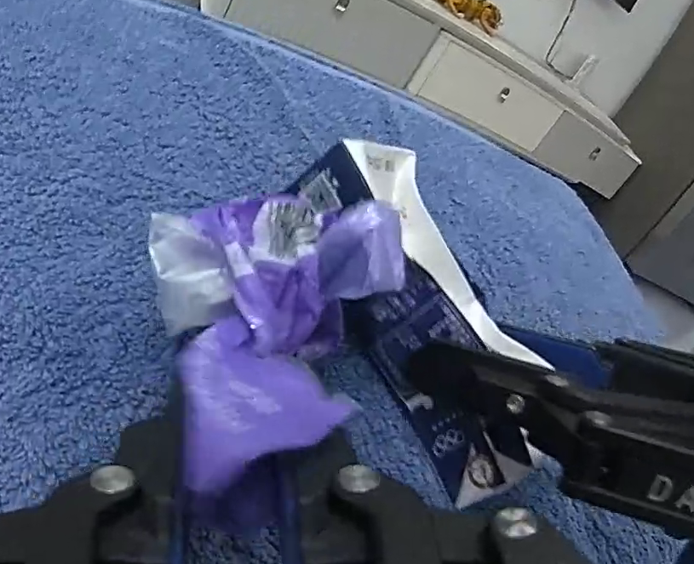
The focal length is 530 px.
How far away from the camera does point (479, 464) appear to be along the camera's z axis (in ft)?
0.527

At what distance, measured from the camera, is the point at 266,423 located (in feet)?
0.302

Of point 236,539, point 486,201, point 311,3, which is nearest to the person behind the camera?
point 236,539

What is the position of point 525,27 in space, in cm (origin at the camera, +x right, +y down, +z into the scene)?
(70.8, -90.9, 170.8)

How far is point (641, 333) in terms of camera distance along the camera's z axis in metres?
0.372

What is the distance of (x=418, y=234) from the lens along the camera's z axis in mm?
182

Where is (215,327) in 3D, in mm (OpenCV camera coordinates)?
(-30, 11, 117)

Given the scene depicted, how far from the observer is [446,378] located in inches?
6.30

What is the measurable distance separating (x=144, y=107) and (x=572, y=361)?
0.692 feet

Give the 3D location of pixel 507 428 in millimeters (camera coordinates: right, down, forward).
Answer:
(51, 45, 154)

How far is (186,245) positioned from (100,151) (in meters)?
0.087

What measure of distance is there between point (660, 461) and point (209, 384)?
10.1 cm

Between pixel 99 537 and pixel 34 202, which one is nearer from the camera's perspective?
pixel 99 537

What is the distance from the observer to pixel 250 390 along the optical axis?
10.0 cm

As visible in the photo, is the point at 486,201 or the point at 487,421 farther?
the point at 486,201

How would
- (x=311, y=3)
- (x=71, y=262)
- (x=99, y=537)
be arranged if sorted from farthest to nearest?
(x=311, y=3) → (x=71, y=262) → (x=99, y=537)

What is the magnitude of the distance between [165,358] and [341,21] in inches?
53.09

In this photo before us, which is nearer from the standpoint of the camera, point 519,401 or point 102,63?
point 519,401

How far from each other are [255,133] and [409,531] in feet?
0.710

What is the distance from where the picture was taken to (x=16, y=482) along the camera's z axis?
98 mm

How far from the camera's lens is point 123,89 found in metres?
0.216

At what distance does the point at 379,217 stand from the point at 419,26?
141.1 centimetres

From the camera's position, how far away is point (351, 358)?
0.609ft
